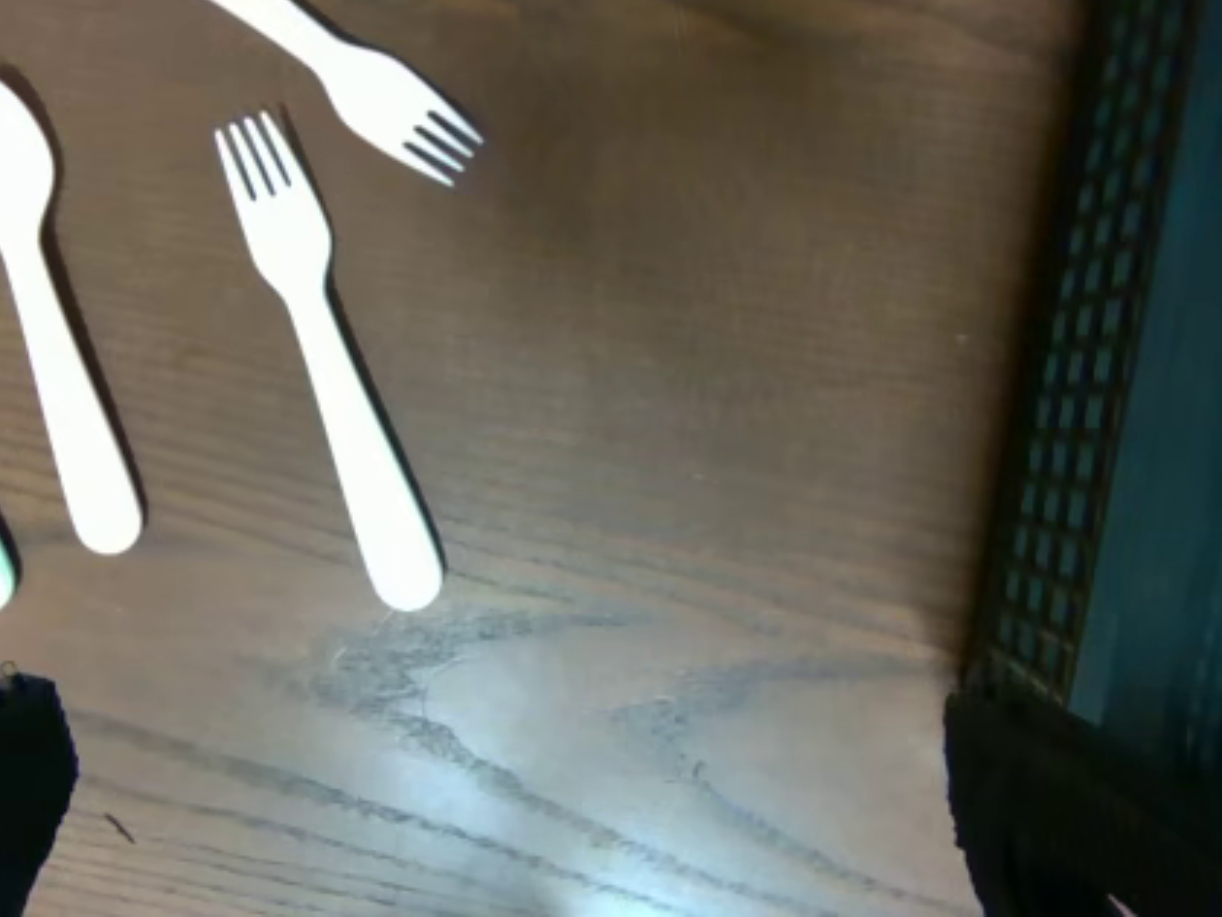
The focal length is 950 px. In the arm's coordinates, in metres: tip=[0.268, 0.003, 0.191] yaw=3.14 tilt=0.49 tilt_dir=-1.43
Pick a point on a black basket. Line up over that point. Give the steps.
Black basket: pixel (1203, 548)
Where the gripper would land: (538, 520)
Gap right in the picture ≈ 0.197 m
Gap up in the picture ≈ -0.005 m
Picture right, in the arm's axes = (cos(yaw), sin(yaw)) = (cos(3.14), sin(3.14)) = (-1.000, 0.002)
Picture up, in the arm's axes = (-sin(yaw), cos(yaw)) = (-0.002, -1.000)
Move = gap right · picture right + gap up · picture up = 0.197 · (-1.000, 0.002) + (-0.005) · (-0.002, -1.000) = (-0.197, 0.005) m
Goal = tip + move = (0.268, 0.003) + (-0.197, 0.005) = (0.071, 0.008) m
Length of the move = √((-0.197)² + 0.005²) = 0.197 m
Already lined up (within 0.02 m)? 0.197 ≥ 0.02, so no
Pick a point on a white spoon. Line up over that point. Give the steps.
White spoon: pixel (1, 158)
Where the gripper would land: (538, 520)
Gap right in the picture ≈ -0.178 m
Gap up in the picture ≈ 0.117 m
Picture right, in the arm's axes = (cos(yaw), sin(yaw)) = (cos(3.14), sin(3.14)) = (-1.000, 0.002)
Picture up, in the arm's axes = (-sin(yaw), cos(yaw)) = (-0.002, -1.000)
Move = gap right · picture right + gap up · picture up = -0.178 · (-1.000, 0.002) + 0.117 · (-0.002, -1.000) = (0.178, -0.117) m
Goal = tip + move = (0.268, 0.003) + (0.178, -0.117) = (0.446, -0.114) m
Length of the move = √(0.178² + (-0.117)²) = 0.213 m
Already lined up (within 0.02 m)? 0.213 ≥ 0.02, so no
